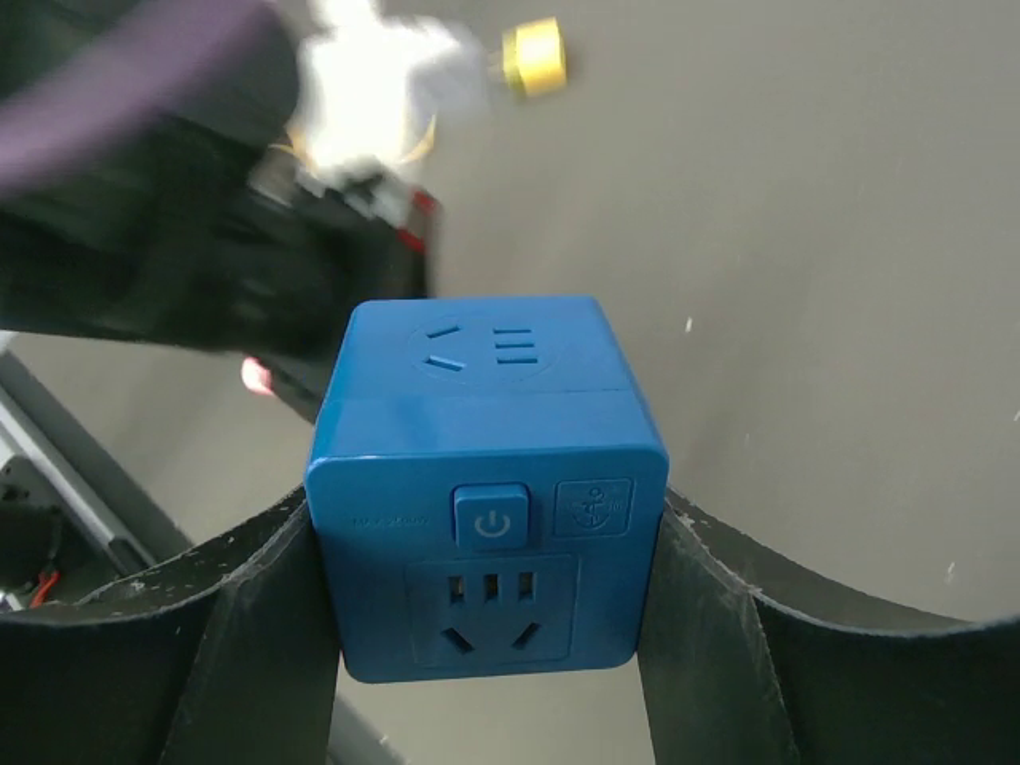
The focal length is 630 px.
1. Please work out how wide the blue cube socket is. Report lengths in inches. Round it. Tell me briefly.
Close to 2 in.
2. Estimate depth: the blue cube socket. Report lengths in inches. Round it. Tell me briefly.
Around 4 in.
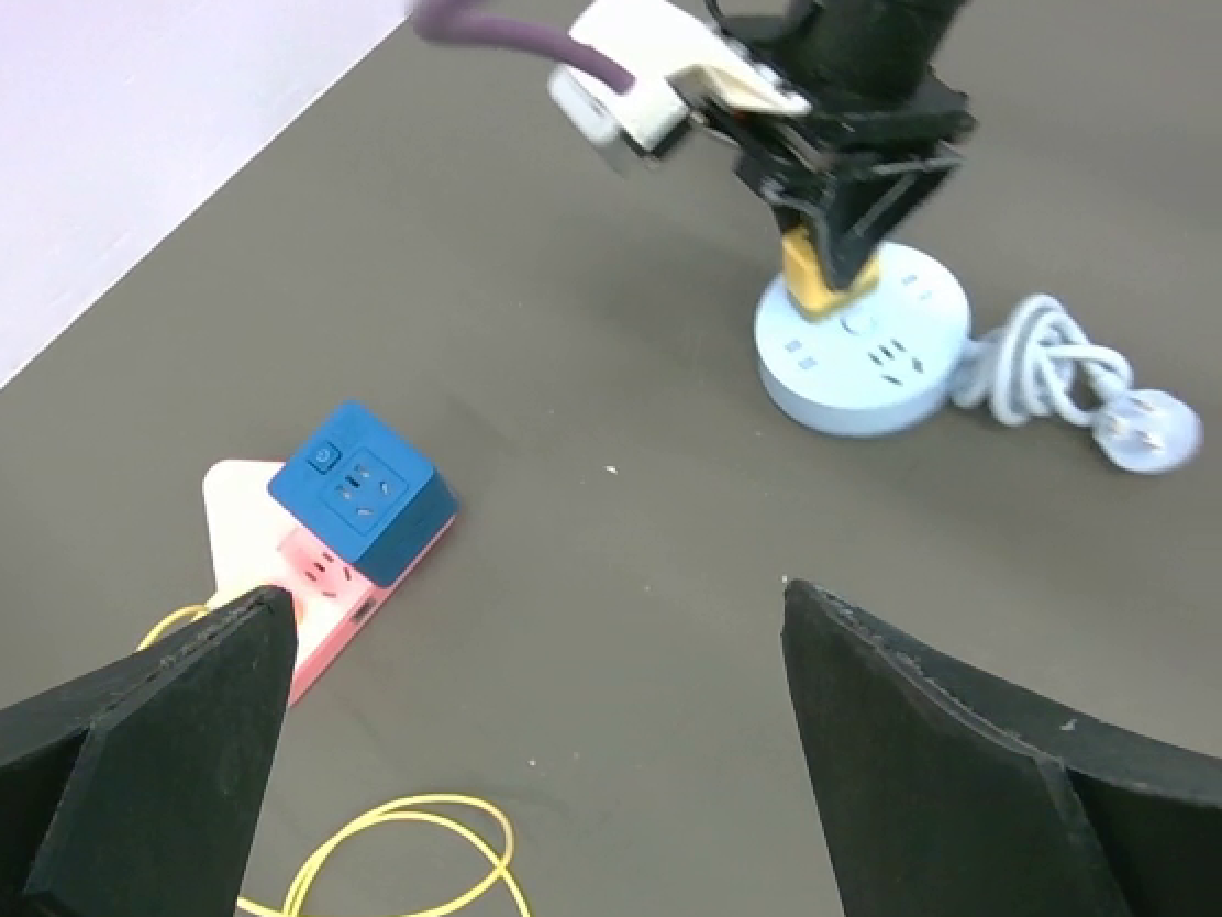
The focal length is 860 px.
3. Please work out how wide the blue cube plug at (354, 482) is. Report lengths in inches. Round it. Tell me briefly.
Close to 3 in.
4. Estimate depth: the yellow plug at (809, 289). Report lengths in inches. Round it. Tell me briefly.
Around 16 in.
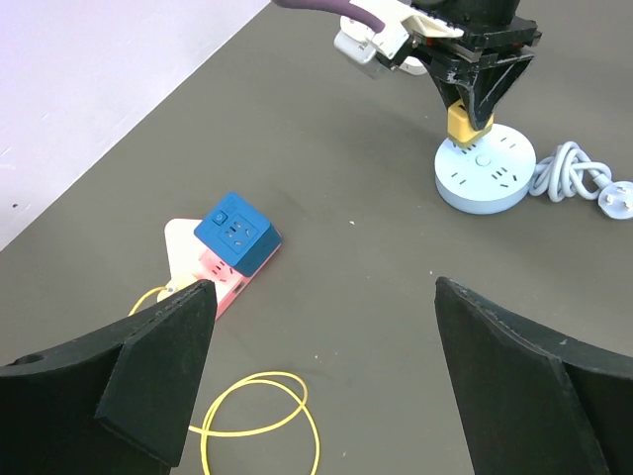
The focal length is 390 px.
5. Estimate depth: the blue cube plug at (235, 232). Report lengths in inches. Round it. Tell me briefly.
Around 15 in.
